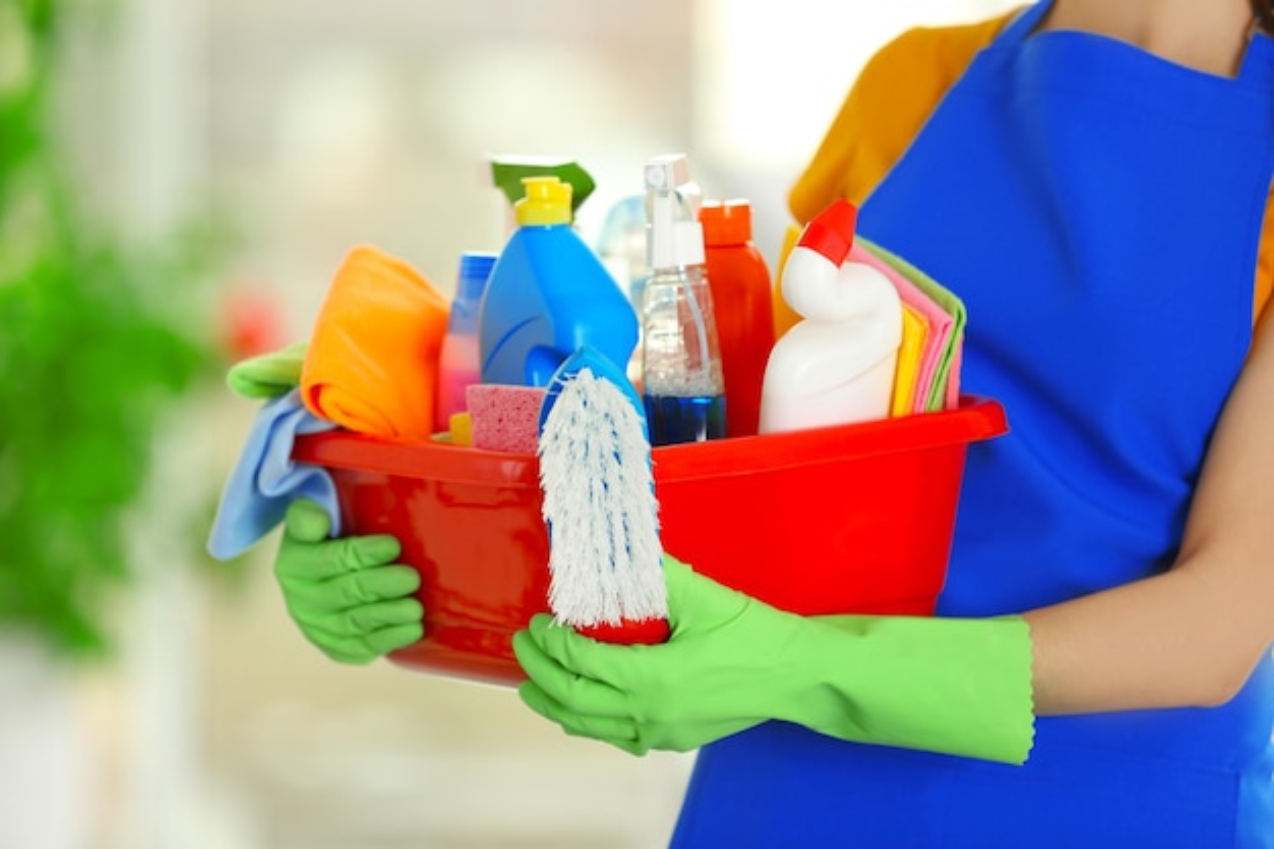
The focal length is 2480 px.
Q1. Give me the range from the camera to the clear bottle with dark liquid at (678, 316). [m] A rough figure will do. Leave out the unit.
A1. 1.49

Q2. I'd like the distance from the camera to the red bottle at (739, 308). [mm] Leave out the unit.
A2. 1570

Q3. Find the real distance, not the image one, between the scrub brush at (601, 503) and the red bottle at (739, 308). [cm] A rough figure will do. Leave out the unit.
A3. 27

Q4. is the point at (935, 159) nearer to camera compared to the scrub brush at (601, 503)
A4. No

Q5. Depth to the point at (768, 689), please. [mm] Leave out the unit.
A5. 1440

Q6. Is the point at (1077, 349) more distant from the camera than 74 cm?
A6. Yes

